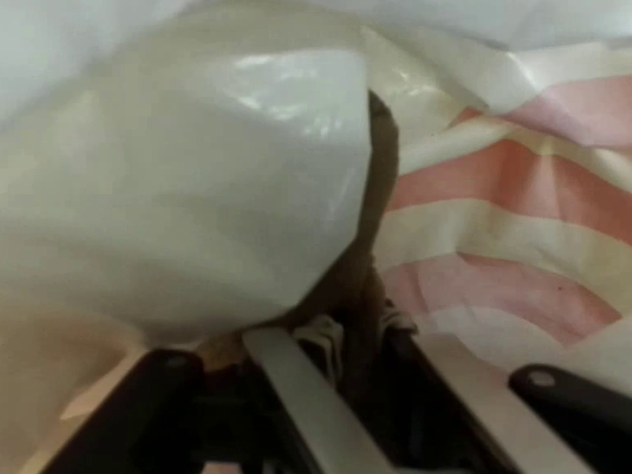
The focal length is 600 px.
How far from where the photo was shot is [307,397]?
103 millimetres

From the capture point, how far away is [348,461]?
86 mm

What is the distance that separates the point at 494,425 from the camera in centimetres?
9.6

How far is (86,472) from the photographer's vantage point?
0.276 ft
